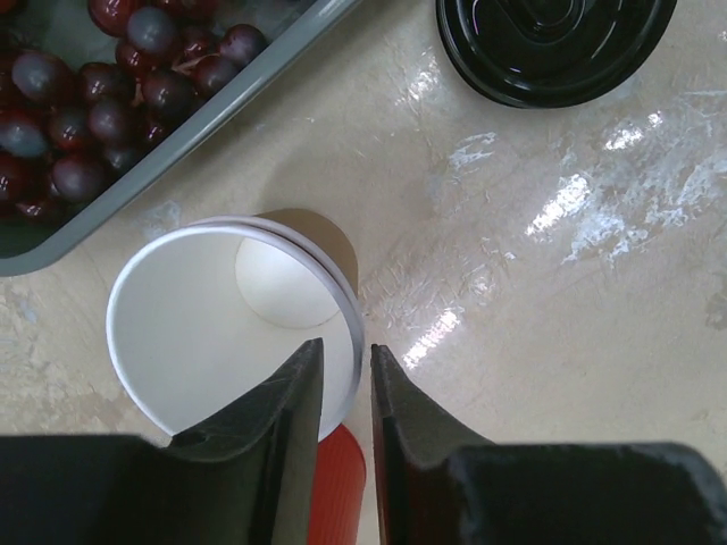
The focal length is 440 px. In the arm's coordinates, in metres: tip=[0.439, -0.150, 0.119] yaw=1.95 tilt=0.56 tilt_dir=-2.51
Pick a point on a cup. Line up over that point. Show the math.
Cup: pixel (220, 298)
Spot straight below the gripper: (381, 267)
Offset right in the image ≈ -0.068 m
Offset up in the image ≈ -0.002 m
Image right, in the arm's axes = (cos(yaw), sin(yaw)) = (cos(1.95), sin(1.95)) = (-0.370, 0.929)
Image up, in the arm's axes = (-sin(yaw), cos(yaw)) = (-0.929, -0.370)
Move = offset right × image right + offset up × image up = -0.068 × (-0.370, 0.929) + (-0.002) × (-0.929, -0.370) = (0.027, -0.062) m
Target = tip + move = (0.439, -0.150) + (0.027, -0.062) = (0.466, -0.212) m
Length of the move = √(0.027² + (-0.062)²) = 0.068 m
Lined up already (within 0.02 m)? 0.068 ≥ 0.02, so no
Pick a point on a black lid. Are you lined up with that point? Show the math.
Black lid: pixel (531, 53)
Spot straight below the gripper: (381, 267)
Offset right in the image ≈ 0.062 m
Offset up in the image ≈ 0.102 m
Image right, in the arm's axes = (cos(yaw), sin(yaw)) = (cos(1.95), sin(1.95)) = (-0.370, 0.929)
Image up, in the arm's axes = (-sin(yaw), cos(yaw)) = (-0.929, -0.370)
Move = offset right × image right + offset up × image up = 0.062 × (-0.370, 0.929) + 0.102 × (-0.929, -0.370) = (-0.118, 0.020) m
Target = tip + move = (0.439, -0.150) + (-0.118, 0.020) = (0.321, -0.130) m
Length of the move = √((-0.118)² + 0.020²) = 0.120 m
Lined up (within 0.02 m)? 0.120 ≥ 0.02, so no
